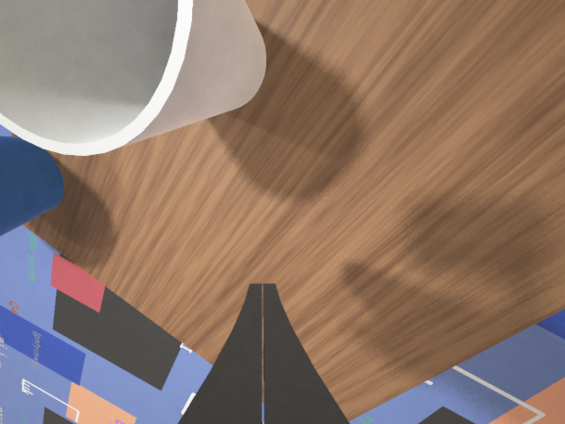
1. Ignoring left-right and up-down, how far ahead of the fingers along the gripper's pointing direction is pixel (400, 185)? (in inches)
Around 2.7 inches
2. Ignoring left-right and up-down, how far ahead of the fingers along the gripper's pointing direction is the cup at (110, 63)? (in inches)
Around 1.8 inches
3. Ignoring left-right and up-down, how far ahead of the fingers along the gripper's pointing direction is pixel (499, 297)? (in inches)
Around 2.2 inches
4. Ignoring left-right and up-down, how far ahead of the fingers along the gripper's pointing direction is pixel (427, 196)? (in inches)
Around 2.6 inches
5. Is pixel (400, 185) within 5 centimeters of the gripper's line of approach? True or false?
False
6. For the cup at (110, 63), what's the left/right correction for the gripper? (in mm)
Left 63 millimeters
